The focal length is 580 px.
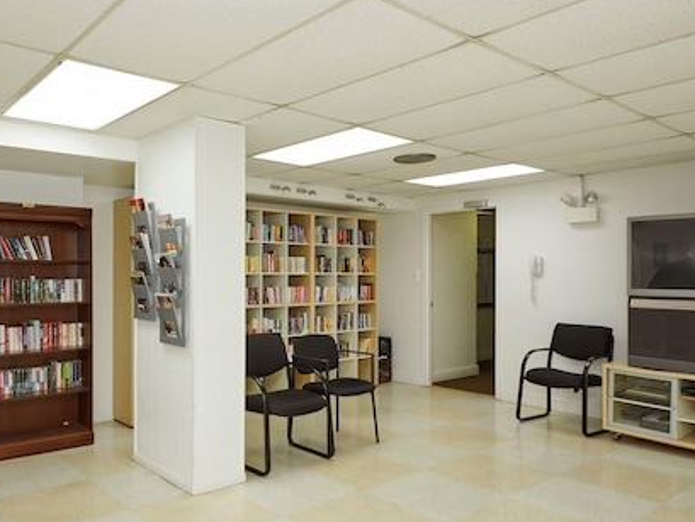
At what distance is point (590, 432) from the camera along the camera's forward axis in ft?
18.1

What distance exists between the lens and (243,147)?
3.85 metres

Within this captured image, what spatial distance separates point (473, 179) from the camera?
6.27 m

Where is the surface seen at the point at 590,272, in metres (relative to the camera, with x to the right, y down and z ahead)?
(2.40, 0.13, 6.15)

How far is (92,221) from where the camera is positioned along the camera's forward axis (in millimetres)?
4920

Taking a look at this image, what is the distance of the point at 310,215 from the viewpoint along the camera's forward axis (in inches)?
264

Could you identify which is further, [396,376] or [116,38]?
[396,376]

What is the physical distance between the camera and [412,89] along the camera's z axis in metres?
3.24

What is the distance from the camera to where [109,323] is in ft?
17.4

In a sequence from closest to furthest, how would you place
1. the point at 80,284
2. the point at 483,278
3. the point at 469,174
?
the point at 80,284, the point at 469,174, the point at 483,278

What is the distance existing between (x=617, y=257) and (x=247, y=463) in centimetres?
406

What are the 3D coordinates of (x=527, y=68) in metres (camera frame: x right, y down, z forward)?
(0.88, -0.95, 3.02)

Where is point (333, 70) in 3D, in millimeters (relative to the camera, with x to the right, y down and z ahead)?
(-78, -946, 2910)

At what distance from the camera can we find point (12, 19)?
2169 millimetres

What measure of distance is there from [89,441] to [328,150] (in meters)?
3.13

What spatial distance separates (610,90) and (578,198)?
297cm

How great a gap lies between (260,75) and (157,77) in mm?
539

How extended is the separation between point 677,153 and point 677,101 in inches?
68.3

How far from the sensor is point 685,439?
16.3 feet

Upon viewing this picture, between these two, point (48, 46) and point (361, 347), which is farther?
point (361, 347)

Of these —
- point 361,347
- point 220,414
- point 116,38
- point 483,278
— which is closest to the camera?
point 116,38

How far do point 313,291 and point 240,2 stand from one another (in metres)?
4.72

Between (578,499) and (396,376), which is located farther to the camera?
(396,376)
